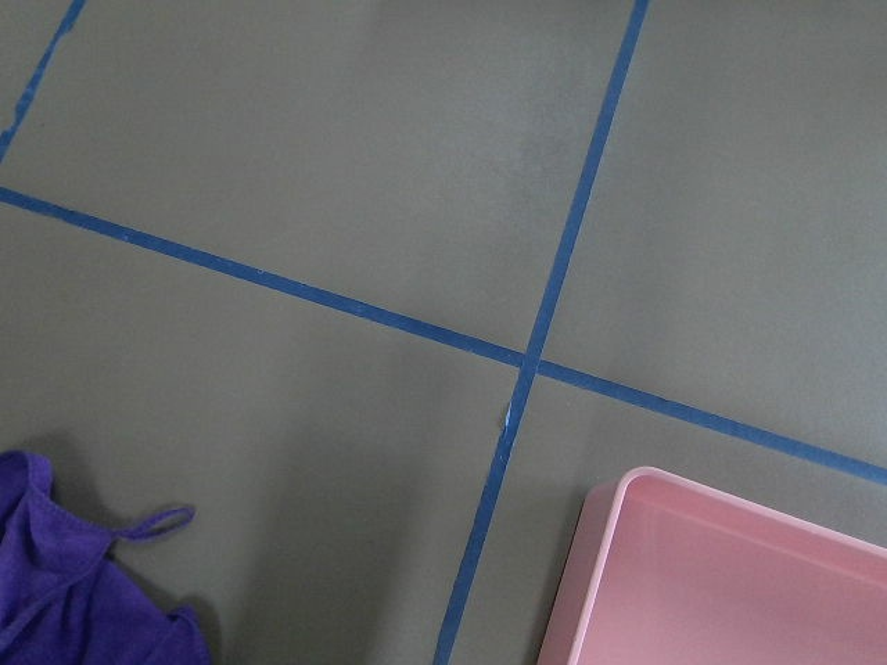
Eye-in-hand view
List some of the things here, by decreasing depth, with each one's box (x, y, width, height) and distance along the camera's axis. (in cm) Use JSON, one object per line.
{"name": "pink plastic bin", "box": [538, 468, 349, 197], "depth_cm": 39.4}
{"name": "purple cloth", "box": [0, 452, 209, 213], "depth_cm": 37.5}

